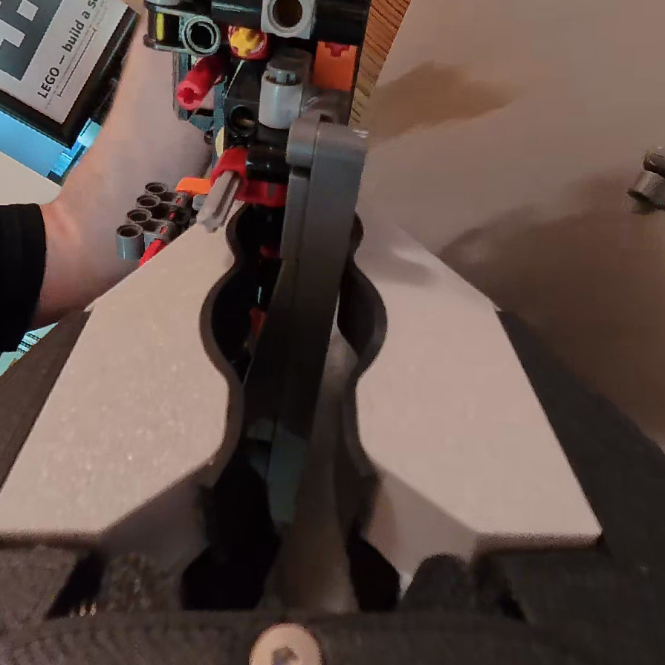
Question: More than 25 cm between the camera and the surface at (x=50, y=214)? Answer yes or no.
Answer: Yes.

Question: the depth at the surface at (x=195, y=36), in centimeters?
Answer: 11.4 cm.

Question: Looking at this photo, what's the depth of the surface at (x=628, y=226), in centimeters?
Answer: 17.1 cm.

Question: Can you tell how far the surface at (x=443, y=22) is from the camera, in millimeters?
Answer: 338 mm.

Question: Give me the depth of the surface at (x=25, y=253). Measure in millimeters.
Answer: 451 mm.

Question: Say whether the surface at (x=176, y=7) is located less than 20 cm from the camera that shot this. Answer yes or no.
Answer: Yes.

